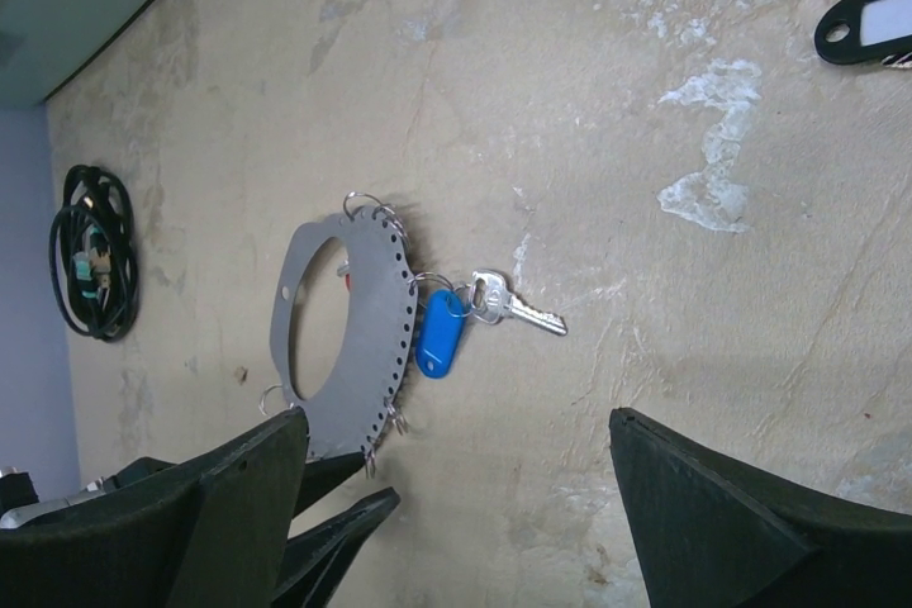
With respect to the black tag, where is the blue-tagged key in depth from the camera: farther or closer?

Farther.

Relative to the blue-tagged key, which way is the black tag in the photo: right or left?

Right.

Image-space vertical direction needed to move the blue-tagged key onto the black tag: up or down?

Up.

